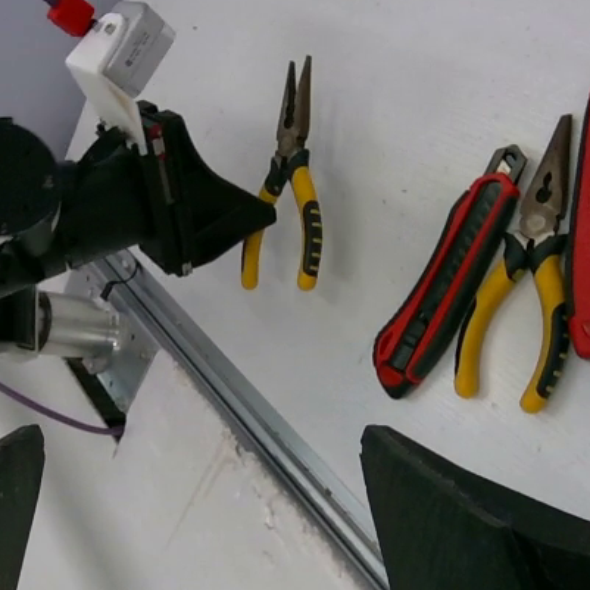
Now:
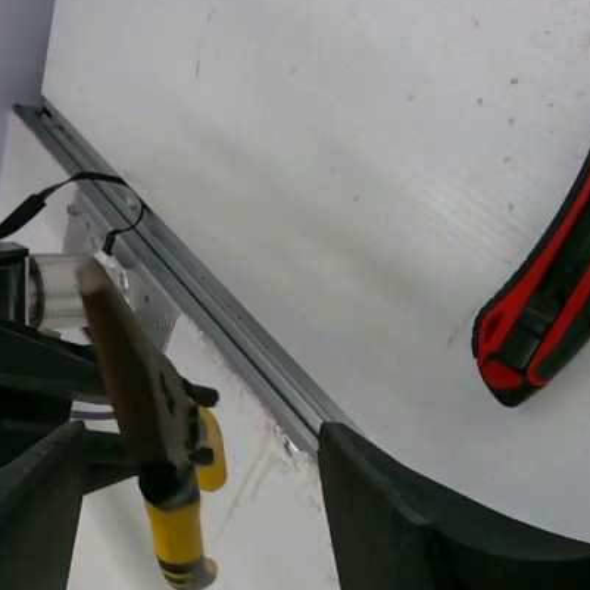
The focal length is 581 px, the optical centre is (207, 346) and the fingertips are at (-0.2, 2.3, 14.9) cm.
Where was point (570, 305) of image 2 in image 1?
[431, 326]
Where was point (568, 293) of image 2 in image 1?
[430, 318]
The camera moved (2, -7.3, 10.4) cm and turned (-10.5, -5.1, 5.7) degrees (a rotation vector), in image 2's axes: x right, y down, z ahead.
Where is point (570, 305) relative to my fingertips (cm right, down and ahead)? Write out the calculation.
Same point in image 1: (431, 326)
Lens distortion: small
Corrected for the turn = (431, 326) rotated by (10.5, 5.1, -5.7) degrees = (491, 188)
Shift in y = 188 - 305 = -117 px
Pixels from centre = 188 - 346 = -158 px
Depth = (focal length * move down - pixels from centre * move ahead) / shift = (581 * (-7.3) - (-158) * 10.4) / (-117) = (-4241.3 - (-1643.2)) / (-117) = -2598.1 / (-117) = 22.2 cm
Right of the camera ~ 14.1 cm
Down from the camera ~ -1.6 cm
Offset = (right, down, depth) - fingertips = (14.1, -1.6, 22.2) - (-0.2, 2.3, 14.9) = (14.3, -3.9, 7.3) cm
Would the fingertips close on that exact spot? no
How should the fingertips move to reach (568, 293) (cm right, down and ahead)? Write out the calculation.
Same point in image 1: (430, 318)
Lens distortion: small
Corrected for the turn = (430, 318) rotated by (10.5, 5.1, -5.7) degrees = (490, 179)
Shift in y = 179 - 293 = -114 px
Pixels from centre = 179 - 346 = -167 px
Depth = (focal length * move down - pixels from centre * move ahead) / shift = (581 * (-7.3) - (-167) * 10.4) / (-114) = (-4241.3 - (-1736.8)) / (-114) = -2504.5 / (-114) = 22.0 cm
Right of the camera ~ 13.9 cm
Down from the camera ~ -2.0 cm
Offset = (right, down, depth) - fingertips = (13.9, -2.0, 22.0) - (-0.2, 2.3, 14.9) = (14.1, -4.3, 7.1) cm
Would the fingertips close on that exact spot? no
